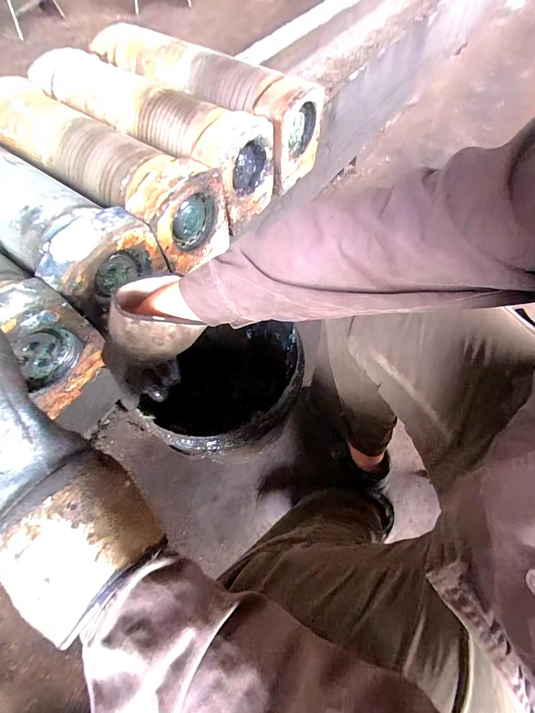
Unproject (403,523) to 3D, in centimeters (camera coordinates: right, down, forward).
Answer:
(30.4, 37.3, 69.7)

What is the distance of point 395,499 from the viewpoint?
0.718 metres

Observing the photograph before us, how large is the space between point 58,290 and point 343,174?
125.8 centimetres

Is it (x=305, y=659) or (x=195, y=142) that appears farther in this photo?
(x=195, y=142)

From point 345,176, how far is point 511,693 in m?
1.496

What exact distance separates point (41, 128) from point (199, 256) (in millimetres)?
367

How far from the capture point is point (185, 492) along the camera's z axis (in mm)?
738

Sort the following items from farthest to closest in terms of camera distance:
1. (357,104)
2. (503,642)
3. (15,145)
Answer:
1. (357,104)
2. (15,145)
3. (503,642)

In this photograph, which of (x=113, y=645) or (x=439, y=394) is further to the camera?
(x=439, y=394)

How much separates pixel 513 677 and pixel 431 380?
263 millimetres

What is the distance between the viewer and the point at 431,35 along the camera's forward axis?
131.2 cm

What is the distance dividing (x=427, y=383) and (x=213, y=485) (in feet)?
1.851

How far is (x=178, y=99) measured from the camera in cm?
59.5

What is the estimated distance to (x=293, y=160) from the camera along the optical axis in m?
0.707

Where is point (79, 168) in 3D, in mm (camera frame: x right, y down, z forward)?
(-322, -321, 534)

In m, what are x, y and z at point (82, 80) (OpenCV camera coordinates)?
(-0.384, -0.571, 0.646)

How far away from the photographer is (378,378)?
41.9 cm

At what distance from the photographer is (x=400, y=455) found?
30.36 inches

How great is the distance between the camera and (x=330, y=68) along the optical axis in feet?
4.358

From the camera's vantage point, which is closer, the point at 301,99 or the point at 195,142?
the point at 195,142

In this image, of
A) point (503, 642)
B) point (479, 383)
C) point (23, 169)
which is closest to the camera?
point (503, 642)

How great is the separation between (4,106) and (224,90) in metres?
0.417

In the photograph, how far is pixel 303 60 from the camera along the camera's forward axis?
4.354 feet
